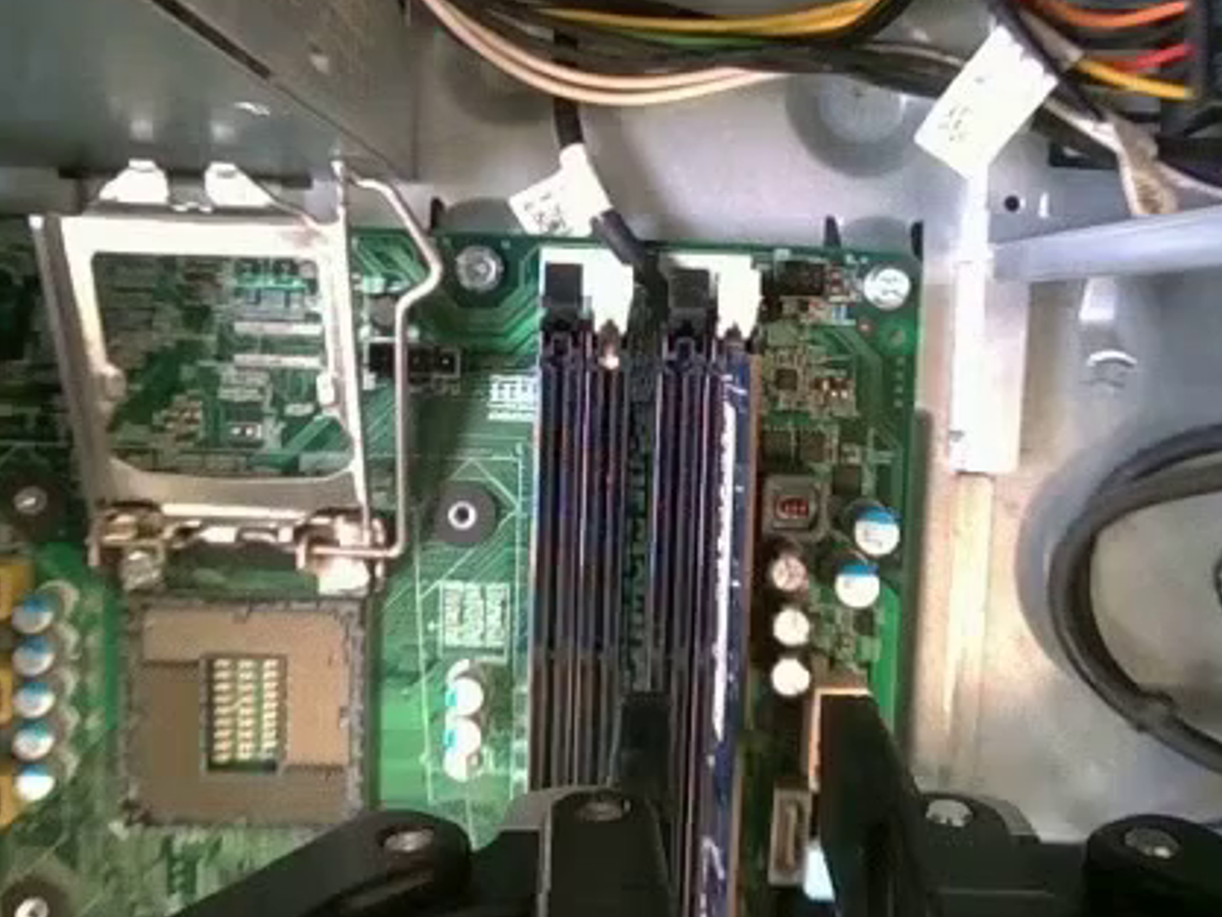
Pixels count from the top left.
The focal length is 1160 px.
Q1. What depth would a depth sensor at the camera report for the ram?
A1. ~19.3 centimetres

Q2. Looking at the cpu socket, how wide is it?
A2. ~4.0 centimetres

Q3. What's the z-distance of the cpu socket from the camera?
A3. ~20.6 centimetres

